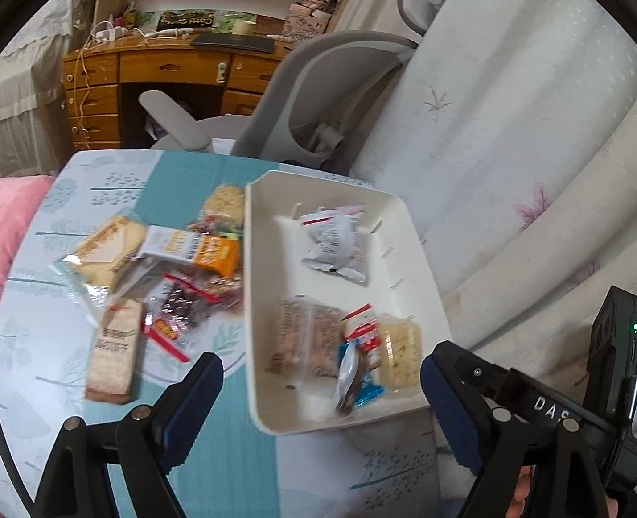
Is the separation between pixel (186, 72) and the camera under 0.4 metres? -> nope
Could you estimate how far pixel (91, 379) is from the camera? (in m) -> 0.204
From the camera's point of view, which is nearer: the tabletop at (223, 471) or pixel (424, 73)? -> tabletop at (223, 471)
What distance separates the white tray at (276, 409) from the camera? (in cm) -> 27.3
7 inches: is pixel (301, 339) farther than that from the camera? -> yep
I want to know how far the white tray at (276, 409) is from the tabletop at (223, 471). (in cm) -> 9.8
